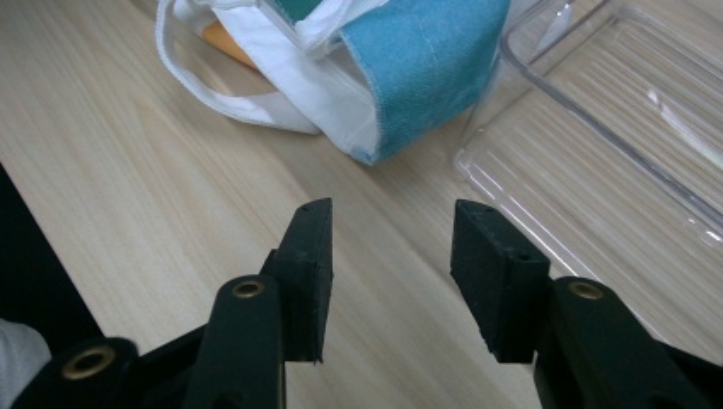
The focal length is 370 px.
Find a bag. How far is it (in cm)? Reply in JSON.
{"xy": [375, 65], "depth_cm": 11.2}
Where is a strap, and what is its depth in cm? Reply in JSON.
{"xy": [266, 109], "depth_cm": 17.7}
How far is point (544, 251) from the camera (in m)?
0.164
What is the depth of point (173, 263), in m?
0.163
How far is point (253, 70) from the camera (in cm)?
20.0
